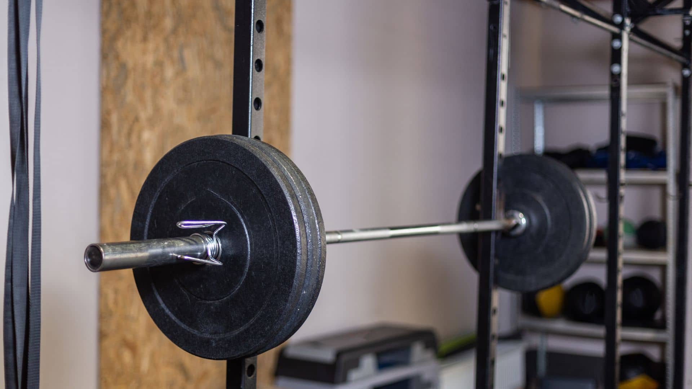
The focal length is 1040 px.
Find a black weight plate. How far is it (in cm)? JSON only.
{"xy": [245, 256], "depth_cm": 222.9}
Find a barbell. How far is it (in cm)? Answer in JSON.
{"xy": [291, 238], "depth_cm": 216.2}
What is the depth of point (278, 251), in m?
2.185
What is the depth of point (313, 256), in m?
2.183
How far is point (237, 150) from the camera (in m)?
2.218
